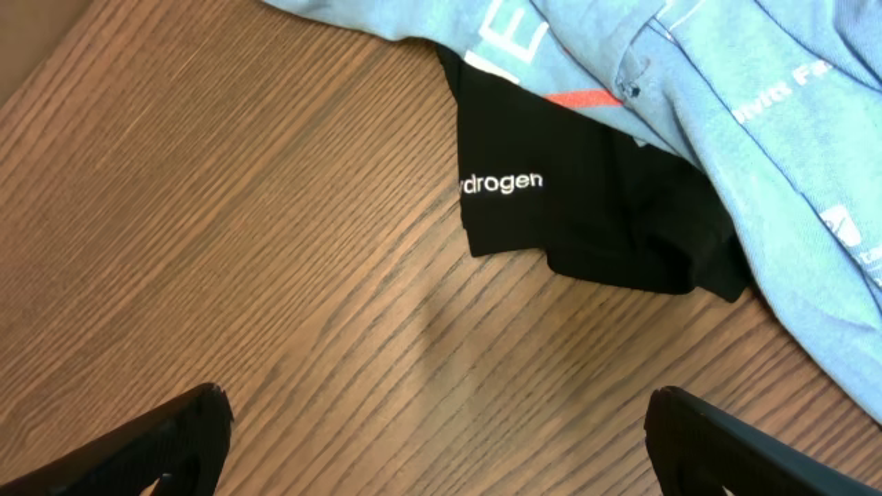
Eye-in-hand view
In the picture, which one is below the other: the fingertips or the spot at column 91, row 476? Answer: the spot at column 91, row 476
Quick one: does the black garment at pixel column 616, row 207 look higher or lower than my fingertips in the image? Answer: higher
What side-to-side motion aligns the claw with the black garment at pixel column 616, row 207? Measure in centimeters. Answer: 8.4 to the right
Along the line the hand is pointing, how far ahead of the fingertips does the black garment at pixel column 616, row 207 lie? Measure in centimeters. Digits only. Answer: 12.9
